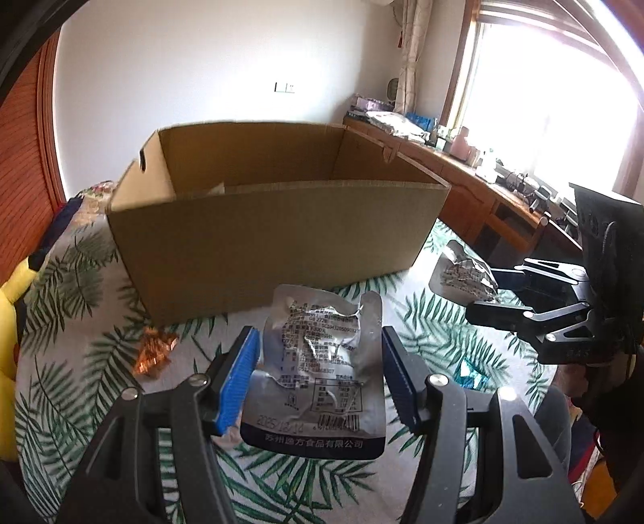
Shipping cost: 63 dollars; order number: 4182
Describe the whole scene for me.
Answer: An open cardboard box sits on a surface covered with a green leaf-print cloth, and a silvery pouch with printed text stands in front of it between black gripper jaws. Another black gripper reaches in from the right, near a second silvery packet. Behind them are a white wall, a bright window and a cluttered wooden counter.
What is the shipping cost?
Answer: 63 dollars
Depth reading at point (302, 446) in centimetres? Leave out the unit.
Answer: 8.6
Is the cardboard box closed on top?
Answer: No, its top is open.
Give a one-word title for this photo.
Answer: Packing
